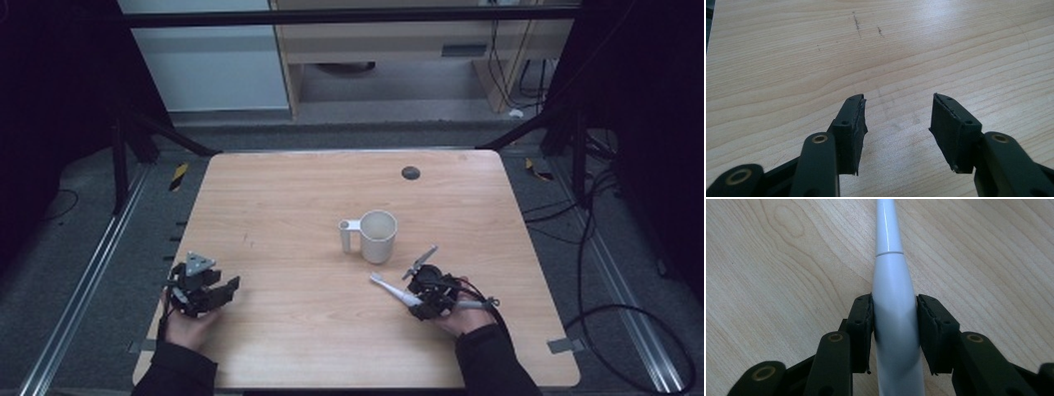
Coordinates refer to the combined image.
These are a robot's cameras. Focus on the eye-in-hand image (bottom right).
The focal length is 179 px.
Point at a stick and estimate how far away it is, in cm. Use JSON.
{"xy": [889, 248], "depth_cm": 8.7}
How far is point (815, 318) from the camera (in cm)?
11.2
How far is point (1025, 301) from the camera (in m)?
0.111
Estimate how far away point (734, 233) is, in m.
0.114
